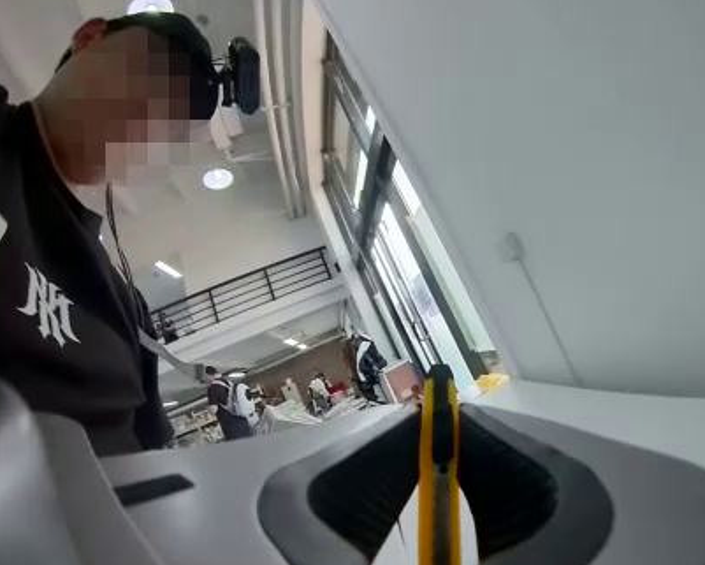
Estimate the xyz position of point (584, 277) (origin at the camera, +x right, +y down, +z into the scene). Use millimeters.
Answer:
(627, -11, 547)

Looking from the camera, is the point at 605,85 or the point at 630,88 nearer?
the point at 630,88

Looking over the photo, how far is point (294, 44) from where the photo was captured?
2.757 meters

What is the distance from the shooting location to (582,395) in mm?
535

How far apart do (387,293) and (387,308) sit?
0.276 metres

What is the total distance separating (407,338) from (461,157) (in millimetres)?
2913

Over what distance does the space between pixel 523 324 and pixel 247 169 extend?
604.3 cm

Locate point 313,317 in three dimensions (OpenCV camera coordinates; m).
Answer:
(-0.880, 0.787, 6.173)

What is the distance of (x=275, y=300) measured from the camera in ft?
18.316

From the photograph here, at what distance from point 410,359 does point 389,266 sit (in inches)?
57.78

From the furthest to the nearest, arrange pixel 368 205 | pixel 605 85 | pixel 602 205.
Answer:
1. pixel 368 205
2. pixel 602 205
3. pixel 605 85

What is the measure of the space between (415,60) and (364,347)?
3.829m

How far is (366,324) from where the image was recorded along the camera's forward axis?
4.557 metres

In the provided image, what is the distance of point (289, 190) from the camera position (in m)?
5.436

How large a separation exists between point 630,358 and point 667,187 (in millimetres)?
473

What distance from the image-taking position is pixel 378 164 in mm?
2284

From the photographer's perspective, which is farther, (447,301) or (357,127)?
(357,127)

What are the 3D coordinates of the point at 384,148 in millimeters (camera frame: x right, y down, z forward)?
(222, -1129, 2111)

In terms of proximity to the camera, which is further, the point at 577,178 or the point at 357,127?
the point at 357,127

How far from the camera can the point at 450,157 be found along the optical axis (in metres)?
0.961

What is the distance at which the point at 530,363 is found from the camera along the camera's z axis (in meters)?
0.894

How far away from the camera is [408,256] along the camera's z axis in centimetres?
257.2

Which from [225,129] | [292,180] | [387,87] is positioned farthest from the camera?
[292,180]
